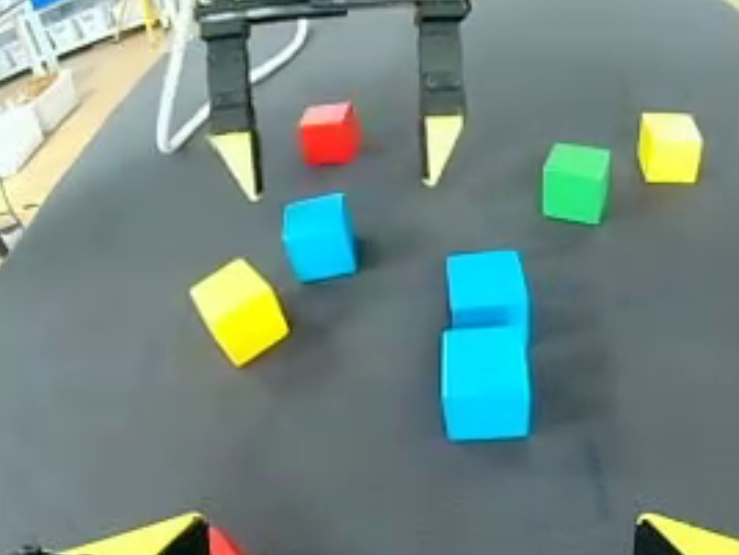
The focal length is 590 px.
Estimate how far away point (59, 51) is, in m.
3.581
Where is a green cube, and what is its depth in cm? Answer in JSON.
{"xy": [574, 175], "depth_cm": 28.0}
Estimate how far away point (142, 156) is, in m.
0.421
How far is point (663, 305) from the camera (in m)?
0.251
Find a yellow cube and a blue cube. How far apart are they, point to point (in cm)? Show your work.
Yellow cube: pixel (238, 305), depth ≈ 23.9 cm
Blue cube: pixel (318, 227), depth ≈ 27.0 cm
Gap in the image plane ≈ 4.7 cm
Depth gap = 27.0 - 23.9 = 3.1 cm
Straight-line distance = sqrt(gap in the image plane^2 + depth gap^2) = sqrt(4.7^2 + 3.1^2) = 5.6 cm
